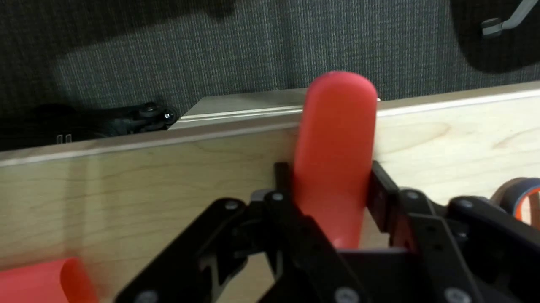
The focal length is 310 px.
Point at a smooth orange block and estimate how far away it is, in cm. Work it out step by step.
Location: (336, 134)
Endpoints: (295, 153), (371, 164)
Size in pixels = √((371 - 295)² + (164 - 153)²) = 77 px
Physical size ≈ 3.8 cm
Depth = focal length · physical size / size in pixels = 310 · 3.8 / 77 = 15.3 cm
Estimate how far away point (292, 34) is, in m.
0.899
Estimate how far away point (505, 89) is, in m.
0.174
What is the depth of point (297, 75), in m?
0.934
